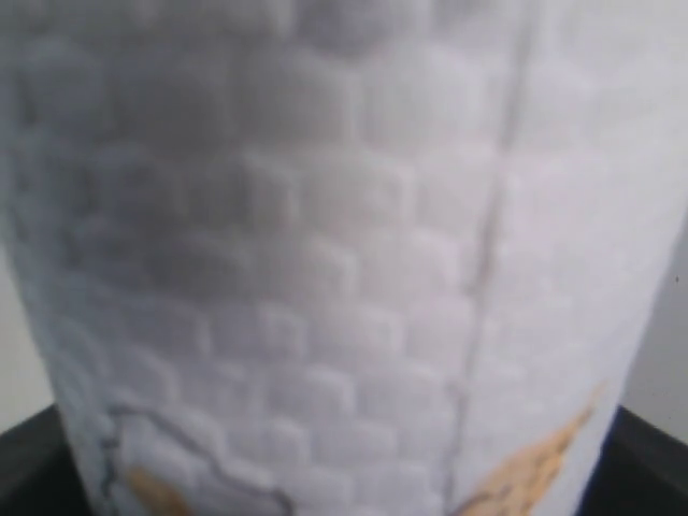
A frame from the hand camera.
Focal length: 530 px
Looking at this photo, what's the depth of the spot at [565, 79] in mm? 43 mm
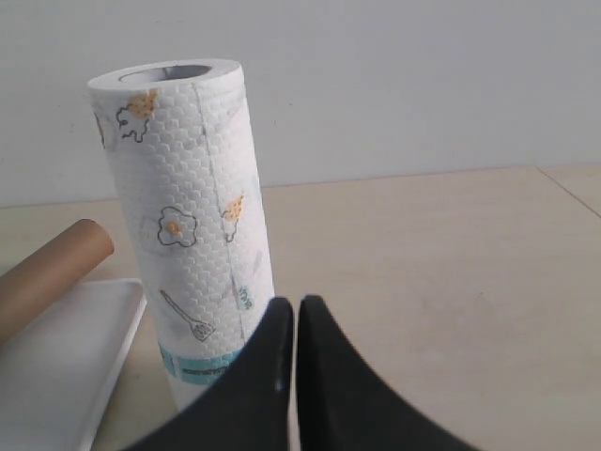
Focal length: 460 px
Looking at this photo, what's the depth of the spot at [576, 381] in mm? 347 mm
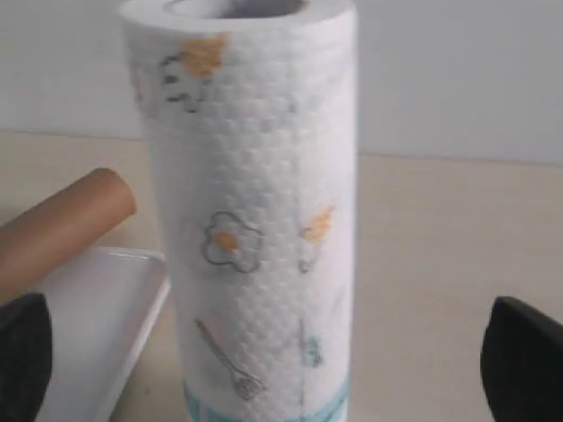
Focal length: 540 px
Looking at this photo, what's the depth of the spot at [511, 14] in mm? 526 mm
